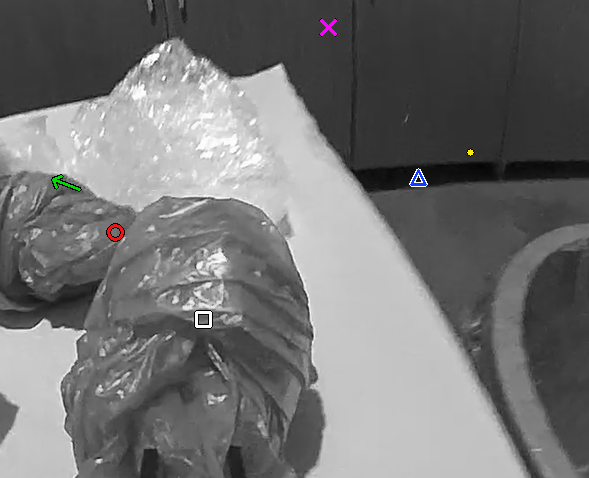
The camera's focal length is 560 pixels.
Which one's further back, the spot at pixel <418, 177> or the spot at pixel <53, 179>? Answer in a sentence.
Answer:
The spot at pixel <418, 177> sits farther back.
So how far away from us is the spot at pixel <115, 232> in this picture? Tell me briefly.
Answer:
Looks like 21.5 cm.
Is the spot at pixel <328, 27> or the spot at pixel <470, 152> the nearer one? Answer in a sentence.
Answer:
The nearer one is the spot at pixel <328, 27>.
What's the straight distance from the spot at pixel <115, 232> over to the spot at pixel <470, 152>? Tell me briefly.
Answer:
Straight line: 125.0 cm.
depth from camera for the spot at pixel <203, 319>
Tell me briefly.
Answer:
13.0 cm from the camera.
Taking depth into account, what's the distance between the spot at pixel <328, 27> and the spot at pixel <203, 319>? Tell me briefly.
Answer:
Estimated: 107.1 cm.
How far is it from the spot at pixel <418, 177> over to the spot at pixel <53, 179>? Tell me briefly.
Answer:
roughly 125.3 cm
